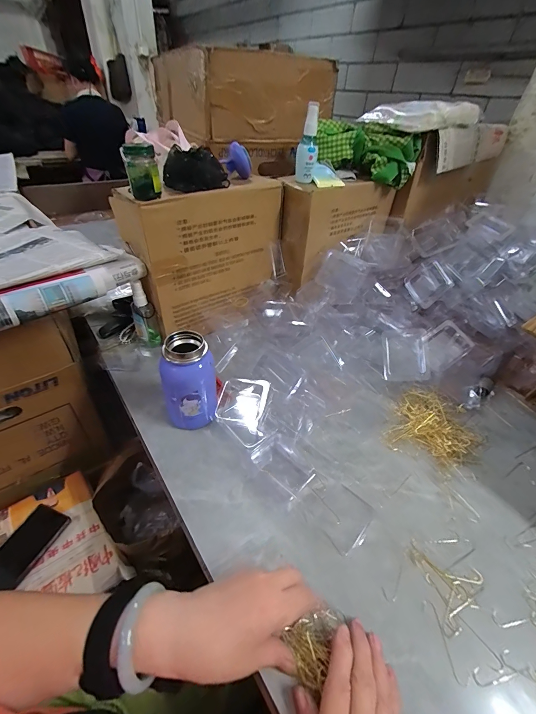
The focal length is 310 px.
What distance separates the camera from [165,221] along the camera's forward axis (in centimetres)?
48.8

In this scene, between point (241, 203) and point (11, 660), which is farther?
point (241, 203)

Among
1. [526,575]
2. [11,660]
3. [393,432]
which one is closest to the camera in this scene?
[11,660]

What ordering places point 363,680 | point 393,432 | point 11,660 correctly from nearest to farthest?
point 11,660 < point 363,680 < point 393,432

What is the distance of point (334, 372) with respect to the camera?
0.578 metres

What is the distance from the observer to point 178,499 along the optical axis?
39.4 cm

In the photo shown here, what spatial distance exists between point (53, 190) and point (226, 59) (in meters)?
0.964

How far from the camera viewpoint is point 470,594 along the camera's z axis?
333mm

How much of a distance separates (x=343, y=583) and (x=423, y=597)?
0.277 feet

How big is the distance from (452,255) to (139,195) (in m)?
0.620

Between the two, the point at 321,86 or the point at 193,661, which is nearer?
the point at 193,661

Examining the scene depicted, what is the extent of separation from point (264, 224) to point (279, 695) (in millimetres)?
652

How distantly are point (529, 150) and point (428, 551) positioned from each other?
0.977 m

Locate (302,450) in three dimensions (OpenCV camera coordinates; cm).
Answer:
(5.0, 13.6, 45.3)

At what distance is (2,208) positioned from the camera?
796 millimetres

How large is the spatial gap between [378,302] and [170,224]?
1.414 feet

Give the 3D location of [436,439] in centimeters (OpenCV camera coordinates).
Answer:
(25.4, 12.4, 46.9)

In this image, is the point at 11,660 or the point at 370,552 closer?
the point at 11,660

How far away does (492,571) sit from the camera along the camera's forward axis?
0.353m

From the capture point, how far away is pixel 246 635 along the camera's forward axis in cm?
24.2

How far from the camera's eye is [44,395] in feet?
1.921

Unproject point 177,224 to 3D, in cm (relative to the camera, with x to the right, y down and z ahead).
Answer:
(-14.4, -21.3, 49.9)

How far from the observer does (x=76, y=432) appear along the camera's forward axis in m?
0.679
